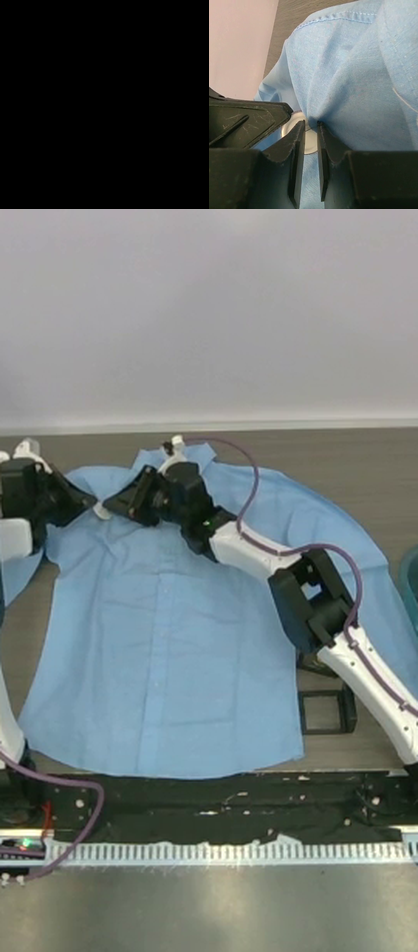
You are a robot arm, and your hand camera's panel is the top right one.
* **the brooch at <311, 141> → the spot at pixel <328, 52> length:** 7.4cm
* **depth diff the spot at pixel <328, 52> - the spot at pixel <378, 83>:** 3.7cm
* **distance from camera to the brooch at <311, 141>:** 14.7cm
* **camera range to the spot at pixel <235, 73>:** 44.8cm
* **the spot at pixel <287, 76> → the spot at pixel <276, 97> length:** 5.7cm
* **farthest of the spot at pixel <365, 124> and the spot at pixel <287, 76>:** the spot at pixel <287, 76>
* **depth at the spot at pixel <276, 97>:** 25.2cm
* **the spot at pixel <269, 18> depth estimate:** 42.7cm
